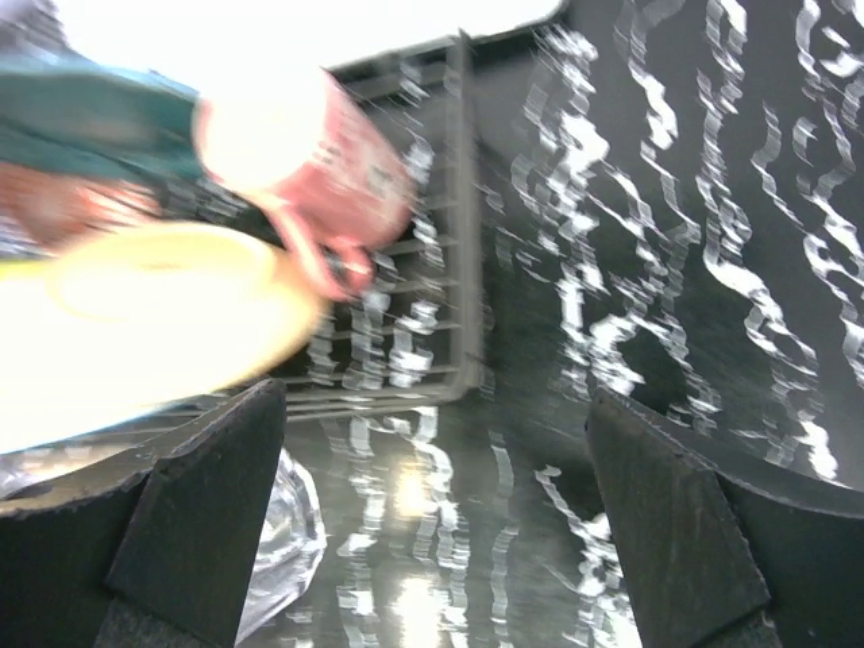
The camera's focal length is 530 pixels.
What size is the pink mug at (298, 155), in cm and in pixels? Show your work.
Physical span ≈ 13.8 cm
Edge pixels: (229, 83), (384, 245)
Apparent span = √((384 - 229)² + (245 - 83)²) = 224 px
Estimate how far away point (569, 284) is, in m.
0.358
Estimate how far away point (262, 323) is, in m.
0.304
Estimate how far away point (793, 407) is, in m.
0.301
